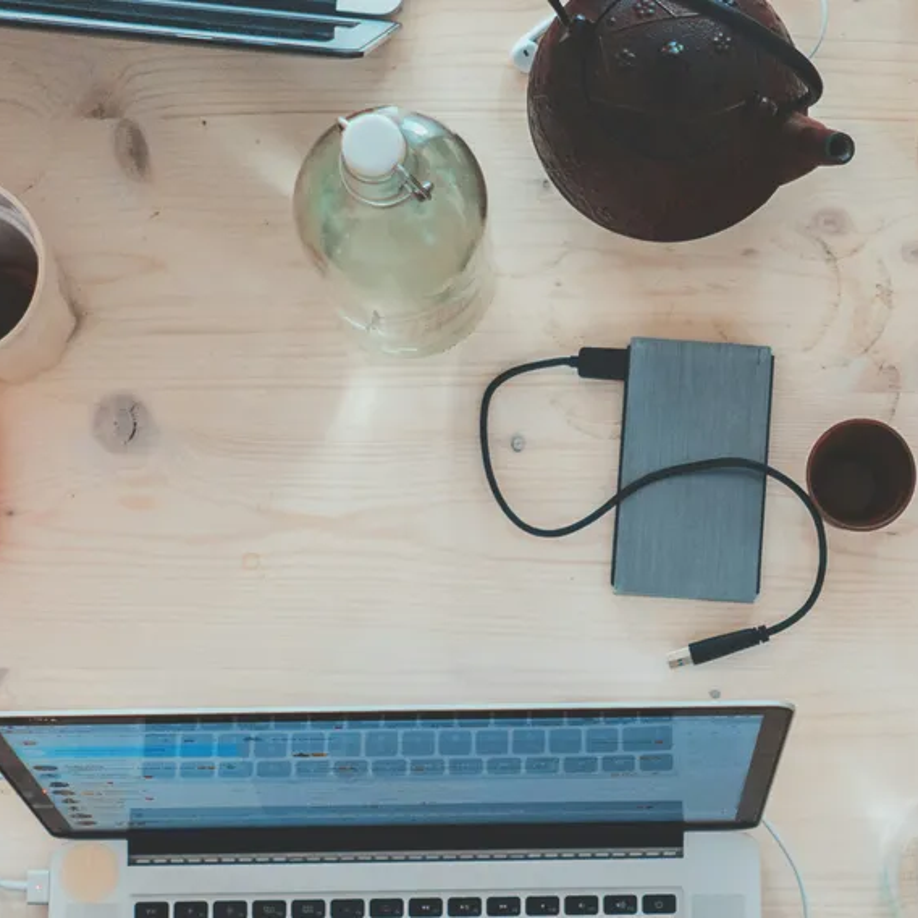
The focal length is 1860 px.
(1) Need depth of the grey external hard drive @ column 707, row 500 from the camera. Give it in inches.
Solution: About 37.3 inches from the camera.
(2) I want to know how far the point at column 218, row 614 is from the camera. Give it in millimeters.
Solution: Maybe 949 millimeters.
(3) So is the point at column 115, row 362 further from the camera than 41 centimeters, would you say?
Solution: yes
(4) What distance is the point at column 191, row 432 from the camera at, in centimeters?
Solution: The camera is 95.9 centimeters from the point at column 191, row 432.
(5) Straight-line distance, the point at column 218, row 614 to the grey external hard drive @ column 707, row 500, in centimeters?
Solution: Around 25.6 centimeters.
